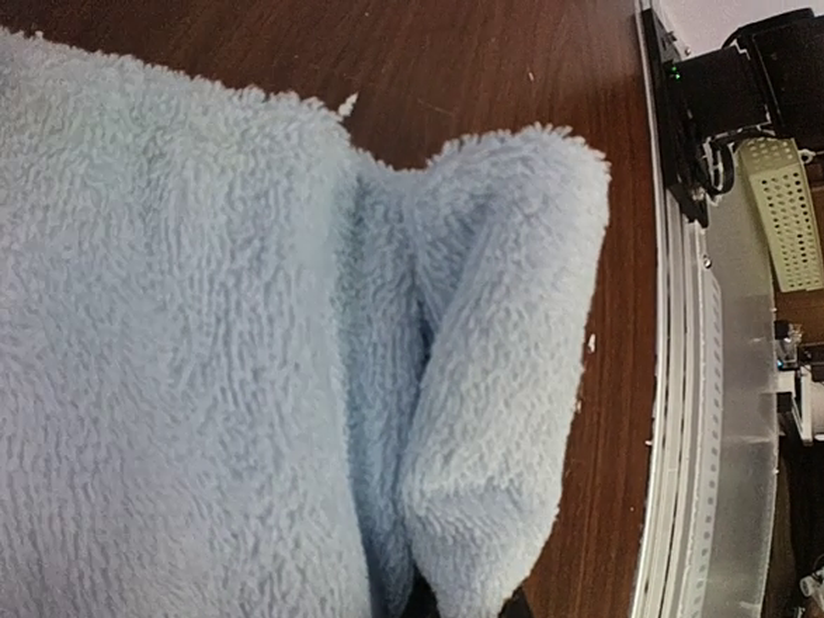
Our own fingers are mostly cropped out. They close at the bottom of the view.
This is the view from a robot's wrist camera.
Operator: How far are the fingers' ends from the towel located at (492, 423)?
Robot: approx. 0.044 meters
